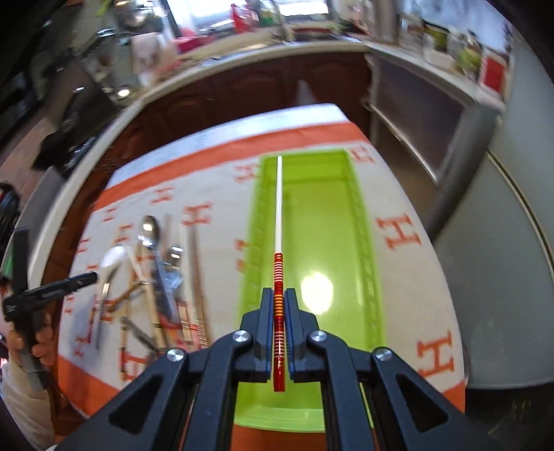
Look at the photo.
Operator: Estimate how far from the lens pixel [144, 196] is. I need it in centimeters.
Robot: It's roughly 36.7 centimeters from the lens.
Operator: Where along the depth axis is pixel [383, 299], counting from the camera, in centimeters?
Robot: The depth is 19.1 centimeters.
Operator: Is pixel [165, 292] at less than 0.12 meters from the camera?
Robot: no
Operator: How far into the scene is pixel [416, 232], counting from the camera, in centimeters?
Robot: Its depth is about 21.9 centimeters.
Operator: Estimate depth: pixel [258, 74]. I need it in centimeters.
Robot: The camera is 70.8 centimeters from pixel [258, 74].
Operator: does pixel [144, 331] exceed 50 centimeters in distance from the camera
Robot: no
